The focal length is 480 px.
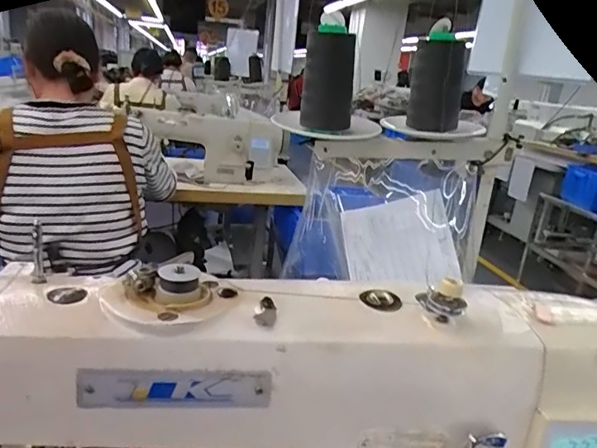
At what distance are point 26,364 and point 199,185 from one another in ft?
4.388

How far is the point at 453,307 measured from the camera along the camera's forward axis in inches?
12.23

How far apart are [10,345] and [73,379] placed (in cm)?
3.8

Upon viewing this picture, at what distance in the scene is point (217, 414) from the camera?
283 millimetres

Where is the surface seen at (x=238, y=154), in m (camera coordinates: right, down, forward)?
(-0.188, -0.219, 1.514)

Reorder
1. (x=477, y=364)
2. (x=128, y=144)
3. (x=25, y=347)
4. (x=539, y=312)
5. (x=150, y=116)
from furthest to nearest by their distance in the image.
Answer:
(x=150, y=116), (x=128, y=144), (x=539, y=312), (x=477, y=364), (x=25, y=347)

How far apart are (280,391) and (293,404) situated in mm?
12

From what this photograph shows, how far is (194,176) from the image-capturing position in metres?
1.598

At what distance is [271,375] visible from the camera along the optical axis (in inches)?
11.20

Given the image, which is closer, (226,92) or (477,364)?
(477,364)

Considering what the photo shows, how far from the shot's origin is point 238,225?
2.645 meters

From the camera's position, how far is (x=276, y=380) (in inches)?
11.26

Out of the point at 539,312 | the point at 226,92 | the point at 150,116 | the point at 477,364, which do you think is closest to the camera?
the point at 477,364

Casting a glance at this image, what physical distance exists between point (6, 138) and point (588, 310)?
42.17 inches

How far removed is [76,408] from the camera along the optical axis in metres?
0.271

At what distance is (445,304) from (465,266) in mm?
359

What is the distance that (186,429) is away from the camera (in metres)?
0.282

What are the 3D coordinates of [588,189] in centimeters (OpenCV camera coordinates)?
(141.3, -16.7, 235.3)

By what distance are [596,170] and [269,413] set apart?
8.569ft

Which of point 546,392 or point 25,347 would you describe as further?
point 546,392

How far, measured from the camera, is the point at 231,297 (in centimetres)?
31.4

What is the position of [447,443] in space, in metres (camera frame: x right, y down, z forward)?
(0.098, 0.145, 0.318)

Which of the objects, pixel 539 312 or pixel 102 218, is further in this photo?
pixel 102 218
